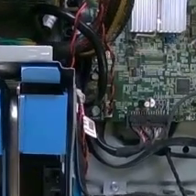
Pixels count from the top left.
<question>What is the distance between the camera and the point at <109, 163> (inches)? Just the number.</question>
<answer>12.0</answer>
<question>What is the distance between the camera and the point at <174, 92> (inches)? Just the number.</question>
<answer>12.4</answer>
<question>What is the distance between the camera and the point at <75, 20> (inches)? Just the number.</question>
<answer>8.8</answer>
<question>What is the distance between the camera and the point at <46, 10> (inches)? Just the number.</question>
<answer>9.1</answer>
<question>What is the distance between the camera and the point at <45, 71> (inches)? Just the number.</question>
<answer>6.1</answer>
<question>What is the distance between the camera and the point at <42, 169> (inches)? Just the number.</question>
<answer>6.3</answer>
